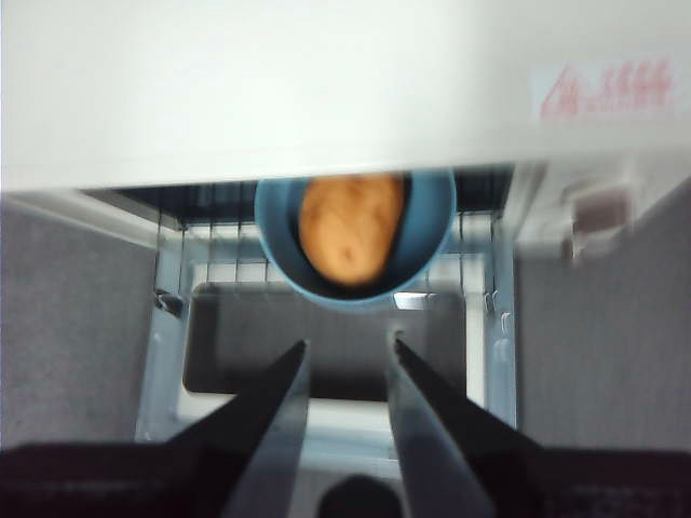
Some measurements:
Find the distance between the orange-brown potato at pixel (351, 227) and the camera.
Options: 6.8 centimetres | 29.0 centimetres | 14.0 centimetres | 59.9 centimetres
29.0 centimetres
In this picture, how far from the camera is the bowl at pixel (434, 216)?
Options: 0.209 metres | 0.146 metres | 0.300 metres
0.300 metres
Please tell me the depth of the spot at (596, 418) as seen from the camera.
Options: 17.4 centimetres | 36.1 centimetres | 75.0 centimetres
36.1 centimetres
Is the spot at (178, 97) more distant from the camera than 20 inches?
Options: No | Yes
No
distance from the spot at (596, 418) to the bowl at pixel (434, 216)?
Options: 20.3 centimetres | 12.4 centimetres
20.3 centimetres
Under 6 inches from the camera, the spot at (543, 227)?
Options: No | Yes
No
